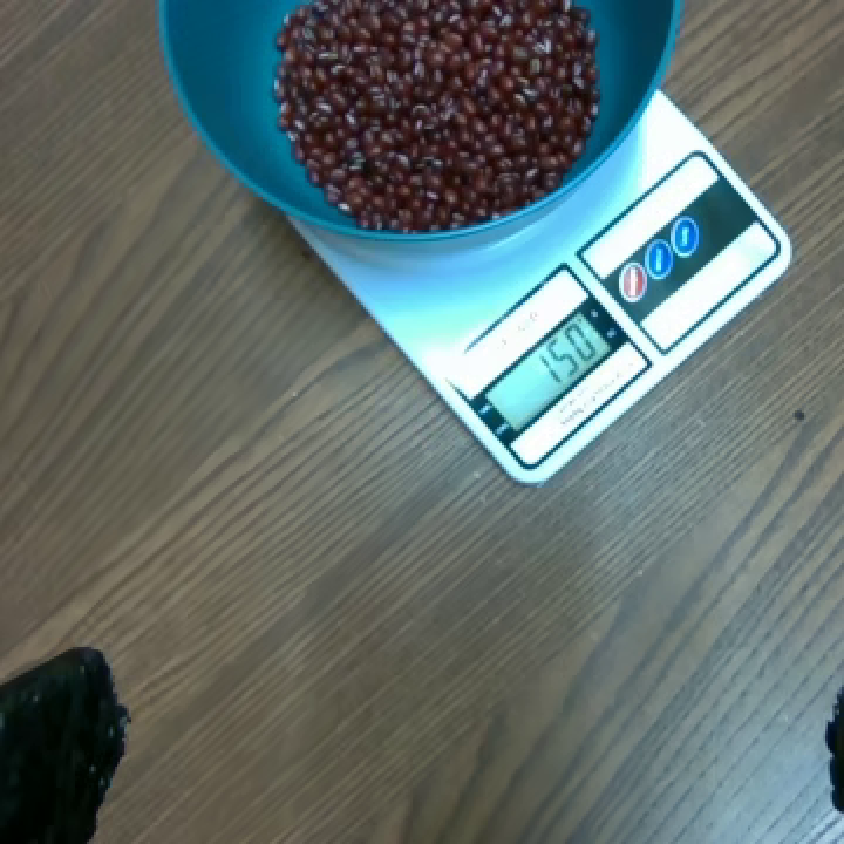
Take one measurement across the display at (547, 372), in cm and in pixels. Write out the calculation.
Physical size ≈ 5.2 cm
Edges: (500, 414), (595, 331)
Apparent size = √((595 − 500)² + (414 − 331)²) = 126 px
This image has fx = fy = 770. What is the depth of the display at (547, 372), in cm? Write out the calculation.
Depth = focal length × physical size / apparent size = 770 × 5.2 / 126 = 31.8 cm
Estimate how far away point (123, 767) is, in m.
0.326
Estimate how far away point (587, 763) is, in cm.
31.6
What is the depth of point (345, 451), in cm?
33.4
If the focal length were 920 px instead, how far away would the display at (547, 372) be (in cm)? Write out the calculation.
Depth = focal length × physical size / apparent size = 920 × 5.2 / 126 = 38.0 cm
